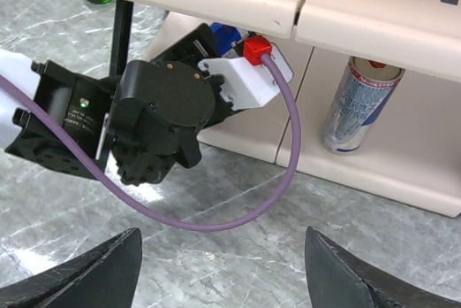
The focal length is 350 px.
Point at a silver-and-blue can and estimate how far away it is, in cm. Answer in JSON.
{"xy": [369, 82], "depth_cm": 32.1}
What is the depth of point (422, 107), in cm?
45.9
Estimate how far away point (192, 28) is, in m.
0.519
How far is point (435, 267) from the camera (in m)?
0.403
